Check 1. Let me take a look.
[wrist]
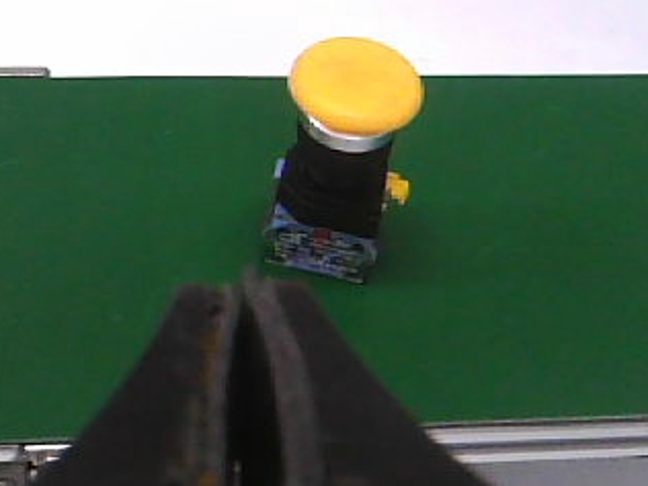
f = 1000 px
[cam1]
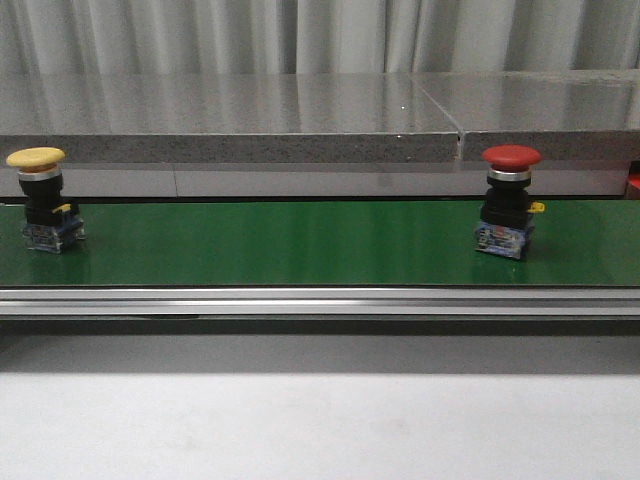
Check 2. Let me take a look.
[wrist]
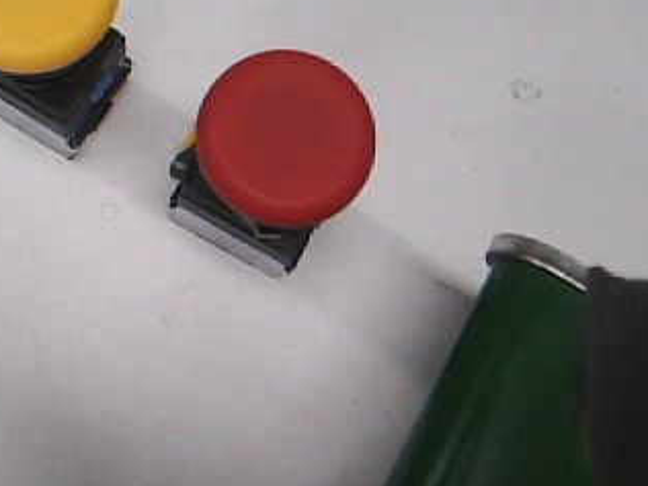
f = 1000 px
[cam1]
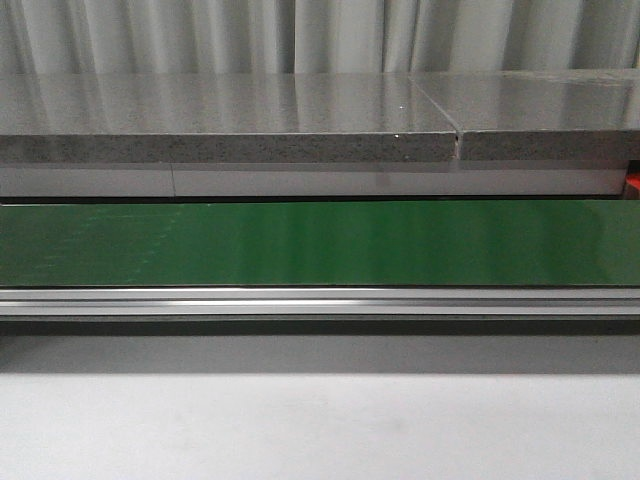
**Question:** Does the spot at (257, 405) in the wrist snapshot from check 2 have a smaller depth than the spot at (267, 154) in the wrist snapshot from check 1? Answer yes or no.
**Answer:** Yes.

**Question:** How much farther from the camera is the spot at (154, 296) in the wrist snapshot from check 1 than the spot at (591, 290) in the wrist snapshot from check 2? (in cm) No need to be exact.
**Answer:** 20 cm.

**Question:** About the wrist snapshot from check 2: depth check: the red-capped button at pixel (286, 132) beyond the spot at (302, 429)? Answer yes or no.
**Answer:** No.

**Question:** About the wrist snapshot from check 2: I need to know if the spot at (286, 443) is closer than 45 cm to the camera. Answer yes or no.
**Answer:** Yes.

